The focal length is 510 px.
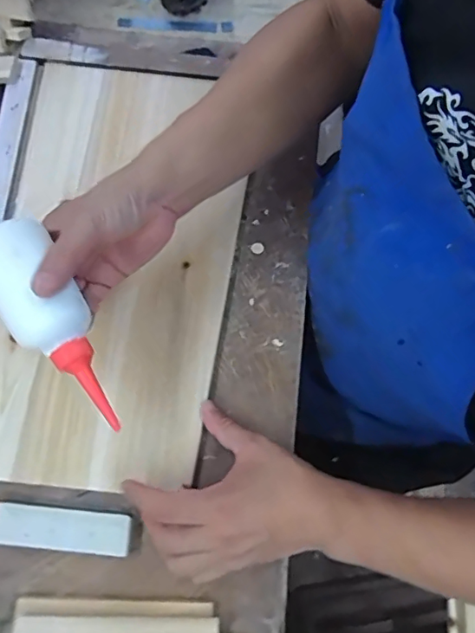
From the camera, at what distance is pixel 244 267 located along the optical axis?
50.1 centimetres

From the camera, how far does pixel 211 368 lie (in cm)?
47.4

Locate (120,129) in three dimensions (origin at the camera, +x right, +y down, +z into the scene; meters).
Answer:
(-0.123, -0.198, 0.536)

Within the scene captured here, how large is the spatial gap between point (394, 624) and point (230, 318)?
2.036 feet

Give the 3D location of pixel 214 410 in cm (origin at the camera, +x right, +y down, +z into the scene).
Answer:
(-1.9, 8.3, 44.8)

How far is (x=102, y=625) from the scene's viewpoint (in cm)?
40.8

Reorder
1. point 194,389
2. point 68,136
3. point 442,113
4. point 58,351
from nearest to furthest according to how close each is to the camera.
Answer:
point 442,113, point 58,351, point 194,389, point 68,136

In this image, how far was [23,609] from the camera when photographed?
41.5 centimetres

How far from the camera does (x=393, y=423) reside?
0.533 m

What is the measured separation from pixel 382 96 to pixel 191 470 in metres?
0.331

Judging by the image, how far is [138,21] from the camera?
589mm

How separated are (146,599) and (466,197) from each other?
391 mm

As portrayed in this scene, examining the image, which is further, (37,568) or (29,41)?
(29,41)

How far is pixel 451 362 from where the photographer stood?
0.332m

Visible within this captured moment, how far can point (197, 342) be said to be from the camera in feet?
1.579

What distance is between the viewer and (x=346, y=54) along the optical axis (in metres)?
0.433

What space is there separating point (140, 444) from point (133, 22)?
479 millimetres

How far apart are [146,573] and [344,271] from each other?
0.299m

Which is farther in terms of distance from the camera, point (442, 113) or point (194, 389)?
point (194, 389)

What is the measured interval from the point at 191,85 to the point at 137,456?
15.30 inches

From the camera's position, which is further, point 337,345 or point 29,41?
point 29,41

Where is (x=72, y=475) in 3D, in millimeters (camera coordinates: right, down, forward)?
(-140, 136, 442)

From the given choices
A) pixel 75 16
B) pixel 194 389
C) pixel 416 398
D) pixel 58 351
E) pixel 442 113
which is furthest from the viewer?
pixel 75 16
